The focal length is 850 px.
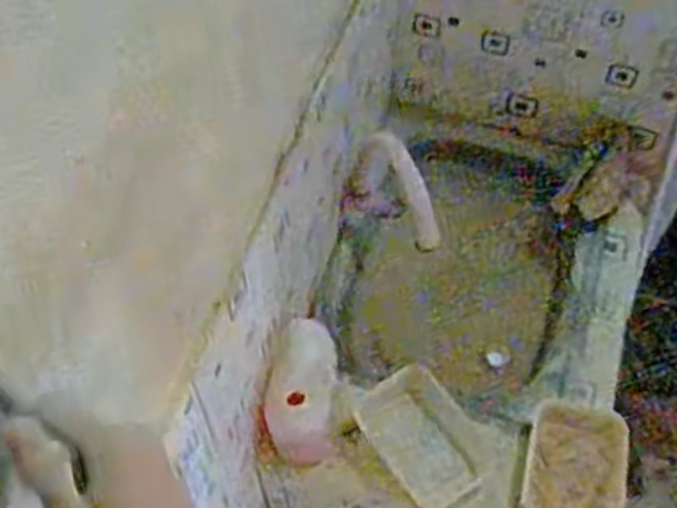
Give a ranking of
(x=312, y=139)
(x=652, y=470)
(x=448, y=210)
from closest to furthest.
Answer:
1. (x=312, y=139)
2. (x=652, y=470)
3. (x=448, y=210)

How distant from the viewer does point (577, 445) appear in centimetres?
108.0

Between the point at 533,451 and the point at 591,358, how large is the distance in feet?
0.528

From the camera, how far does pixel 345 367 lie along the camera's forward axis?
3.668 feet

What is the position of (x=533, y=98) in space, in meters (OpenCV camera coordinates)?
(0.281, -0.224, 1.228)

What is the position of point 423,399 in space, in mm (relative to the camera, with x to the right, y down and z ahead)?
(111, 189, 1107)

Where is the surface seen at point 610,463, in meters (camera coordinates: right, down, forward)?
(0.340, 0.262, 1.059)

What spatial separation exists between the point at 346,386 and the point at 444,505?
197mm

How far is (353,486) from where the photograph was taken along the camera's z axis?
1.097m

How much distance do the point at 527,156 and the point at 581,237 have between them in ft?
0.457

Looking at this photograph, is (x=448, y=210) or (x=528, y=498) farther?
(x=448, y=210)

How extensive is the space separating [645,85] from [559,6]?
16.0 cm

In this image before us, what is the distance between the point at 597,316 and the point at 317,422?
41.5cm

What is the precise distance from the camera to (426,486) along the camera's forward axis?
43.03 inches

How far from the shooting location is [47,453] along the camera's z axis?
0.401 metres

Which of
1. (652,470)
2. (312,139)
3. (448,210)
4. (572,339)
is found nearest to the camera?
(312,139)

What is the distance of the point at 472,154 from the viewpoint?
127.4 centimetres

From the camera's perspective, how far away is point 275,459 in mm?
1080

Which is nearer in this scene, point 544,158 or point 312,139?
point 312,139

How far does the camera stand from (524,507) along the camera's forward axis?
1.074m

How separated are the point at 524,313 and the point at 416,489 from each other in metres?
0.281

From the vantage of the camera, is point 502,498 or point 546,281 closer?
point 502,498

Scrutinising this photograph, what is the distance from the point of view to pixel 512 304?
1171 mm
